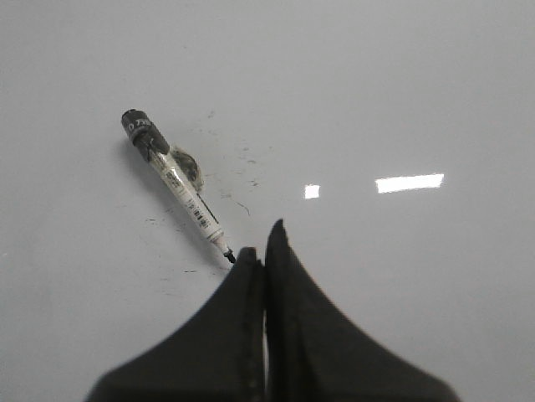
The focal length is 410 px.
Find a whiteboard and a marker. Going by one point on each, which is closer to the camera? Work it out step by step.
Whiteboard: pixel (418, 84), depth ≈ 33.4 cm
Marker: pixel (177, 188), depth ≈ 30.2 cm
Comparison: 30.2 < 33.4
Answer: marker
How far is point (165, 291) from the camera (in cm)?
31.9
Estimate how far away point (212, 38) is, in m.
0.342
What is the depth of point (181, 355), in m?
0.066
